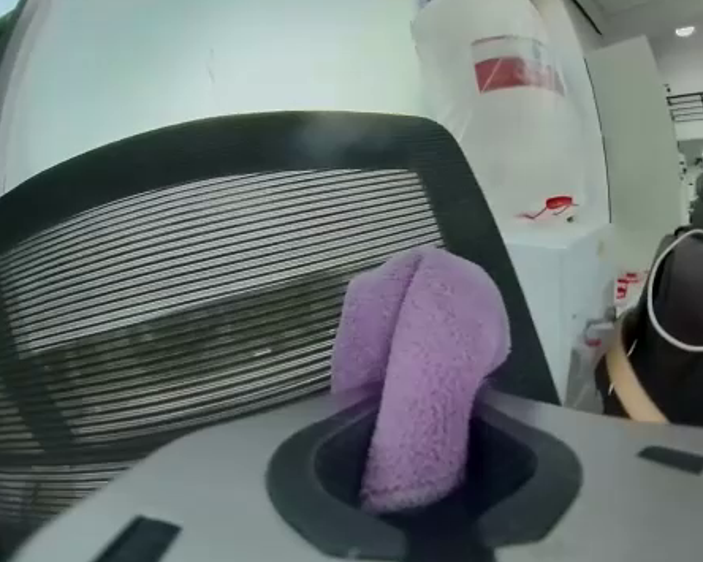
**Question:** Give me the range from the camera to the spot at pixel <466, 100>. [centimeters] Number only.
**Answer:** 29.2

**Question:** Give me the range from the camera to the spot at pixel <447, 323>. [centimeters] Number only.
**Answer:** 8.6

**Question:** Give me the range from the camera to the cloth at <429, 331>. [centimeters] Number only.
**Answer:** 8.5

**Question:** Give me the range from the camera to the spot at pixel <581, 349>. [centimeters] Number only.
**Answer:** 25.5

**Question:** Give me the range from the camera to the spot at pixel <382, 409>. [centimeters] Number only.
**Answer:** 8.4

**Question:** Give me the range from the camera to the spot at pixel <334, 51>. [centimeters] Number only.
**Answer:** 63.4

